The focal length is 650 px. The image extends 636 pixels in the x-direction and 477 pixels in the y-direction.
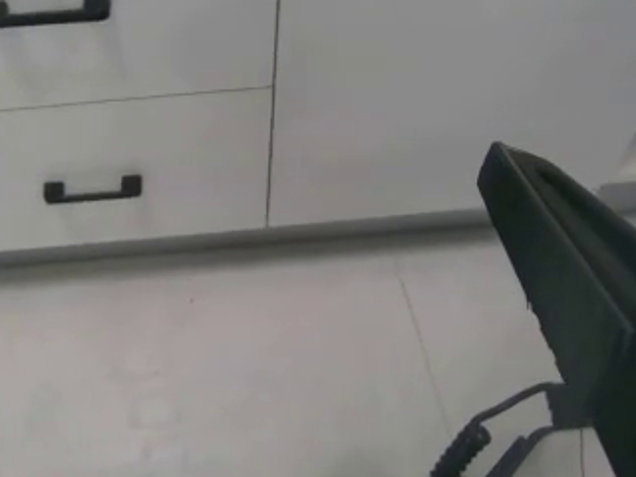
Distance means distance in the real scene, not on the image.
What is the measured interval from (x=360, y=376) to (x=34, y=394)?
350 mm

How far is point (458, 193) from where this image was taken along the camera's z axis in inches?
28.90

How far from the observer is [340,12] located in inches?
20.38

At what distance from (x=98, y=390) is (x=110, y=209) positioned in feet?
0.640

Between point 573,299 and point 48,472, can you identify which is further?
point 48,472

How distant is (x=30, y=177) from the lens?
23.28 inches

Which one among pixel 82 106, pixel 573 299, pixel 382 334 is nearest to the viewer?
pixel 573 299

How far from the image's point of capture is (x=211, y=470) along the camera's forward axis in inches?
25.77

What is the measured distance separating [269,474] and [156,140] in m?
0.349

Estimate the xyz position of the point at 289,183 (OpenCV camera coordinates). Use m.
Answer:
(-0.032, -0.056, 0.664)

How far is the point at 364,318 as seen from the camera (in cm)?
76.8

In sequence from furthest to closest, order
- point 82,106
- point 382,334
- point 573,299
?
point 382,334
point 82,106
point 573,299

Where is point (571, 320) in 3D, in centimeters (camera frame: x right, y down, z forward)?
(3.7, 1.2, 10.8)

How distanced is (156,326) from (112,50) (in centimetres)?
33.8

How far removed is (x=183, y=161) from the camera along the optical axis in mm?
611

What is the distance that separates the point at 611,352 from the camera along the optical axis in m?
0.099

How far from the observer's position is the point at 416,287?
802mm

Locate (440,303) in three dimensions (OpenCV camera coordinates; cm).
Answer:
(13.5, 7.3, 79.5)

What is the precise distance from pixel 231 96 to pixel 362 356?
1.093 feet

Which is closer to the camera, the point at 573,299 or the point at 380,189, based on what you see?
the point at 573,299

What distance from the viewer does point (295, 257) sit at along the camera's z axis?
802 millimetres

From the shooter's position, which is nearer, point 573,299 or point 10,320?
point 573,299

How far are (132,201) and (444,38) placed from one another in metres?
0.332
